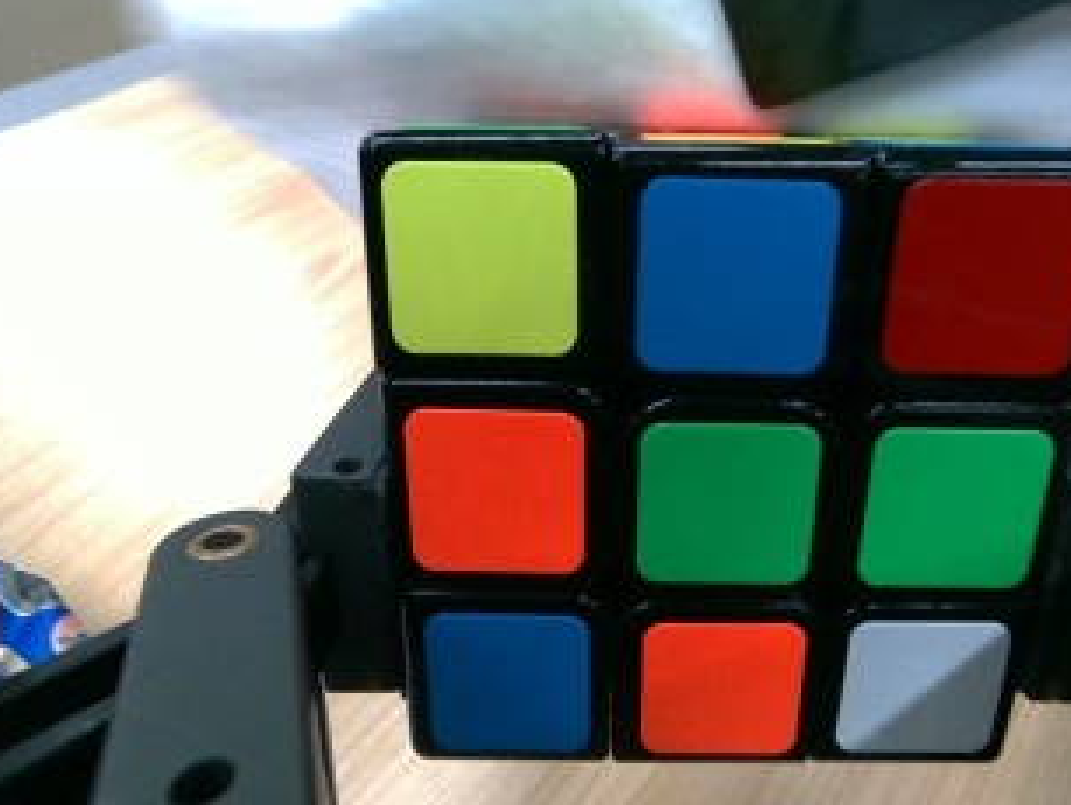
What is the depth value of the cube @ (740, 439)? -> roughly 0.069m
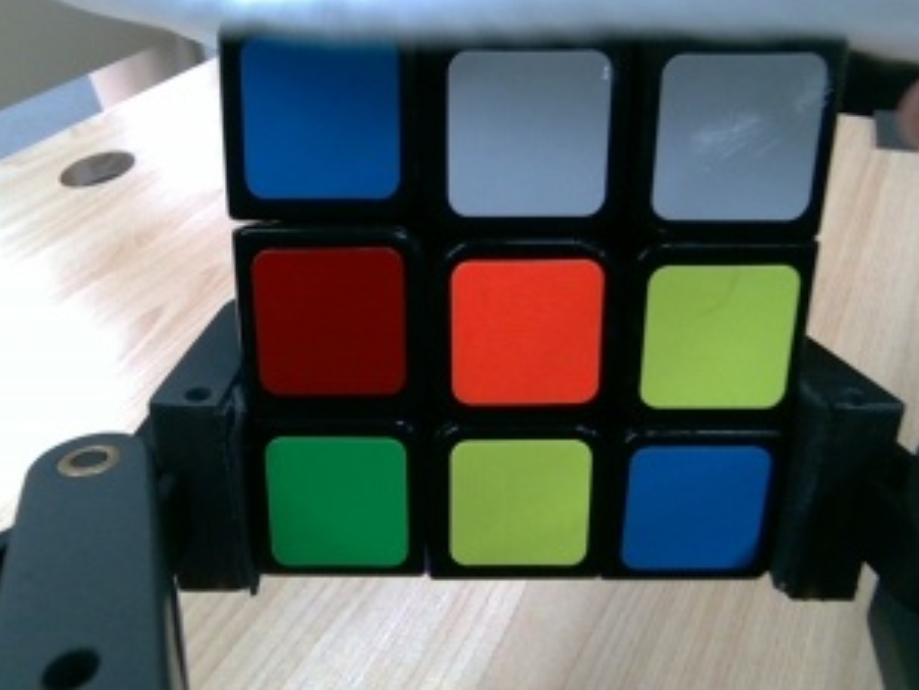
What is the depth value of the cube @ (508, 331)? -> roughly 0.073m
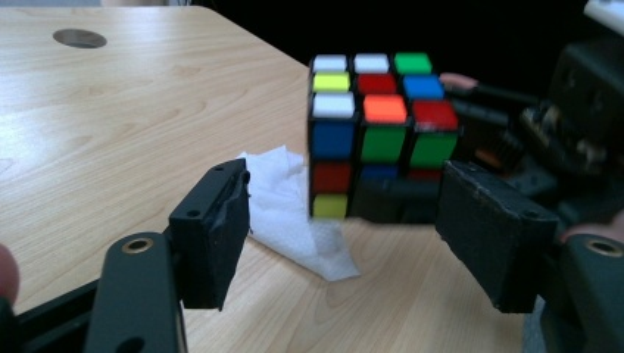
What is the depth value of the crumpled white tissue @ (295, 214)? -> roughly 0.260m
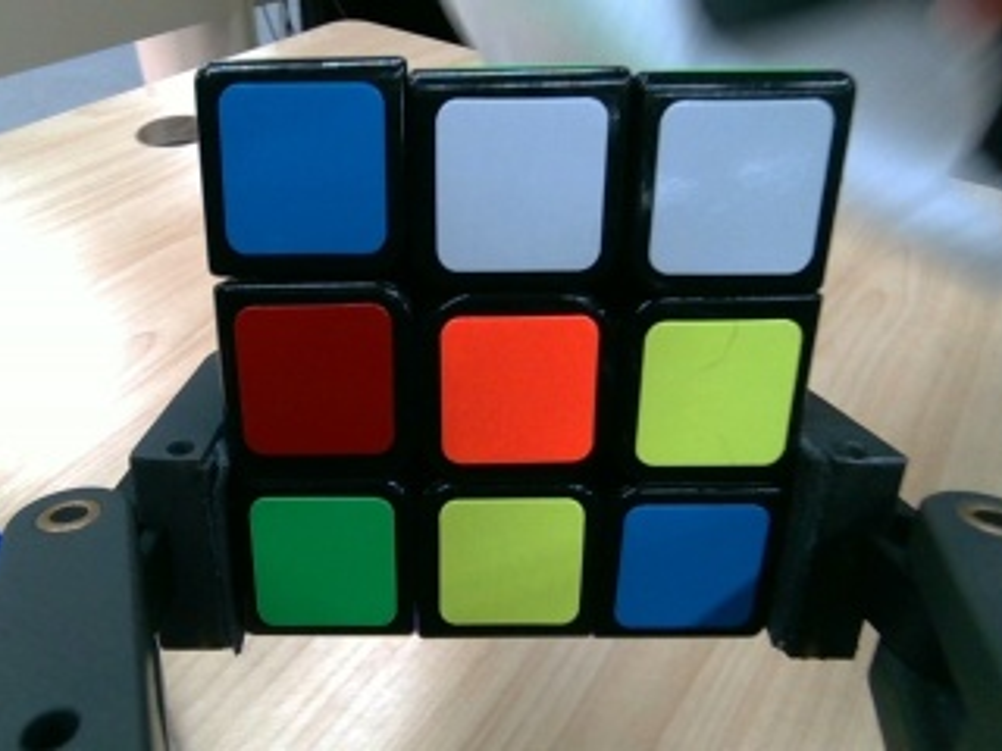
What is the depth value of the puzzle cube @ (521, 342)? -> roughly 0.071m
